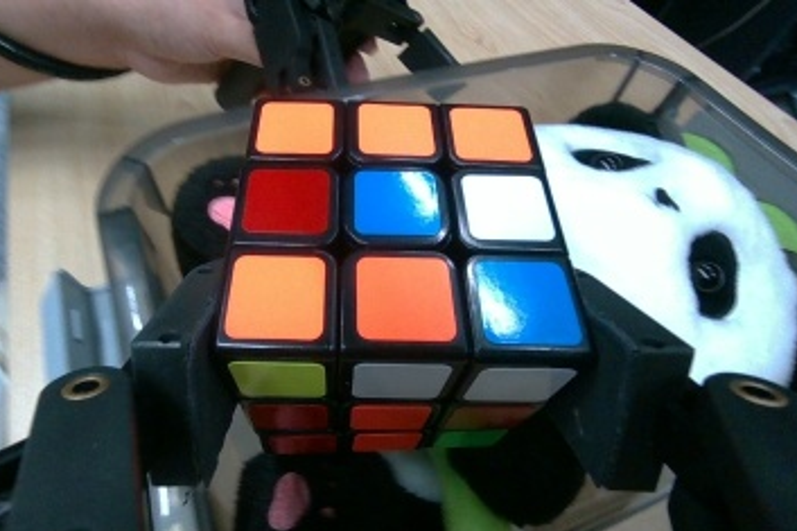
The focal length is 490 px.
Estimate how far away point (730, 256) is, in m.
0.157
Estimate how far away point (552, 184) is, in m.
0.165
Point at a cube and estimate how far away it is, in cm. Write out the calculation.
Position in the image: (396, 258)
Opposite edges: (226, 275), (572, 275)
Size in the image = 572 - 226 = 346 px
Actual size ≈ 5.3 cm
Distance = focal length * actual size / size in the image = 490 * 5.3 / 346 = 7.5 cm
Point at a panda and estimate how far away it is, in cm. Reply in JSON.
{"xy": [673, 227], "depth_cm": 15.2}
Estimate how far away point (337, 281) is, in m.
0.075
